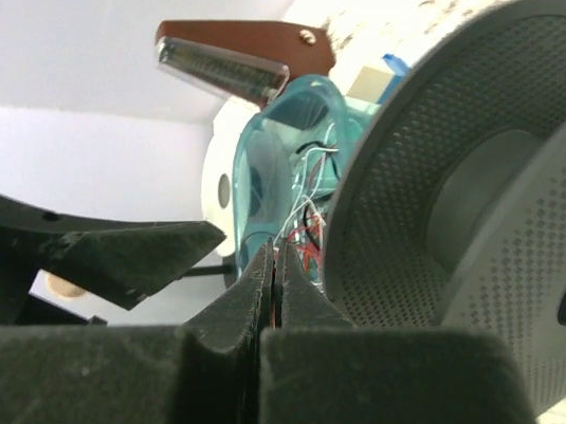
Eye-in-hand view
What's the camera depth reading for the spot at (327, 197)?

19.5 inches

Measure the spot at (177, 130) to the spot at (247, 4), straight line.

14.1 inches

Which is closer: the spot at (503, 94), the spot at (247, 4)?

the spot at (503, 94)

